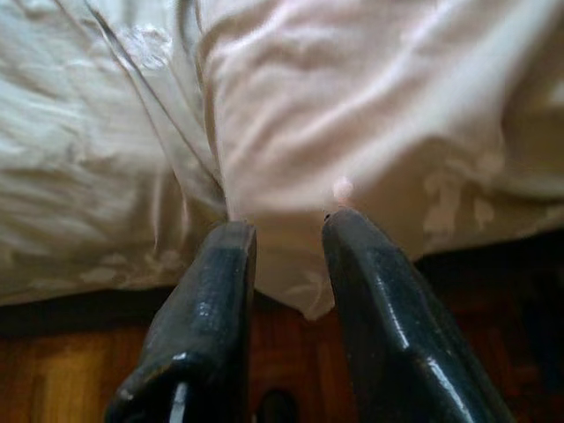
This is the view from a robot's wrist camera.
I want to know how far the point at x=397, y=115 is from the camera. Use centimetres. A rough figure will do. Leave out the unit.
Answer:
19
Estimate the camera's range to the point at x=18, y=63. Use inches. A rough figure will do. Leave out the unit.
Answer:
14
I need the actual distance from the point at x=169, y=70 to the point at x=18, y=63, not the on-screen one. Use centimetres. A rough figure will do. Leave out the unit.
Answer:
15
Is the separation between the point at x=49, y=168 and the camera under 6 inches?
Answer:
no
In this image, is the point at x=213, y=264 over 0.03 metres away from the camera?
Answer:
yes
